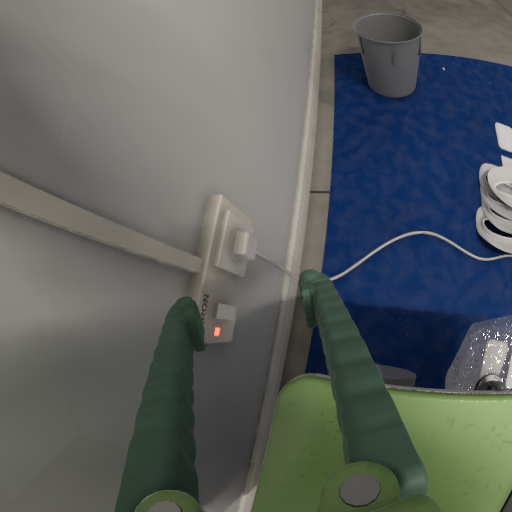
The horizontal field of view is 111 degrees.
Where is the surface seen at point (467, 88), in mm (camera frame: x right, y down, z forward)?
(830, -657, 646)

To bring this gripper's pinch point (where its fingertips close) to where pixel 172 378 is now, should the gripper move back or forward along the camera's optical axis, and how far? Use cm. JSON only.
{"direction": "back", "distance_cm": 11.9}

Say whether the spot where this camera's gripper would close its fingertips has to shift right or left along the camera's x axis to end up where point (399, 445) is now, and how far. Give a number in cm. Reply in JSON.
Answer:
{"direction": "right", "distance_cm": 4.3}

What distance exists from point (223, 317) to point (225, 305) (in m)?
0.017

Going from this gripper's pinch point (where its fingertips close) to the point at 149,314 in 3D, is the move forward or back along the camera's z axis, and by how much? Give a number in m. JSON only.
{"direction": "forward", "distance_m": 0.055}

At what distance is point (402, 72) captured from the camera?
640 millimetres

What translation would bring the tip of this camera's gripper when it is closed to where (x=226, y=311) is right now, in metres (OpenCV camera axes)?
(-0.037, 0.035, 0.142)

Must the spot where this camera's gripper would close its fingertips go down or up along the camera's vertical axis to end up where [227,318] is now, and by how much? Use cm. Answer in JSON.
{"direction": "down", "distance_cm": 4.6}

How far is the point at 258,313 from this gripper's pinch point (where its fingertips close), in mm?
345

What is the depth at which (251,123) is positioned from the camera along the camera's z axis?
46.7cm

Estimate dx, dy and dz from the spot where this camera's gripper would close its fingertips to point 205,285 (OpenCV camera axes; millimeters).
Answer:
(-62, -6, 112)

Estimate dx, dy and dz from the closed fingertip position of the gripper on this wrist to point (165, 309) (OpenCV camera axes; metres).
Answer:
(-0.107, 0.022, 0.079)

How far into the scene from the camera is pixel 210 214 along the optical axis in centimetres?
35.7

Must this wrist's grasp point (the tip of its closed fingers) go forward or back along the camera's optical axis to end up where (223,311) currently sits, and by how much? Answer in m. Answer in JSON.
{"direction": "forward", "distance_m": 0.136}

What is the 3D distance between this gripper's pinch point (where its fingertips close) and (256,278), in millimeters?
312

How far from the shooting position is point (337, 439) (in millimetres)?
189

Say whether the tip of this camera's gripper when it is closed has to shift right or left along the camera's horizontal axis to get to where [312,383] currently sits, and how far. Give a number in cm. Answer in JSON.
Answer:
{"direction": "right", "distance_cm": 5.5}

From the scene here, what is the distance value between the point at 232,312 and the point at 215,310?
0.111 feet

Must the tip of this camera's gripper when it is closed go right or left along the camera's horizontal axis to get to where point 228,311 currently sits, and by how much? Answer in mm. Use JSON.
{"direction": "left", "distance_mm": 35}

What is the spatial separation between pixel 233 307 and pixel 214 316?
0.124 feet
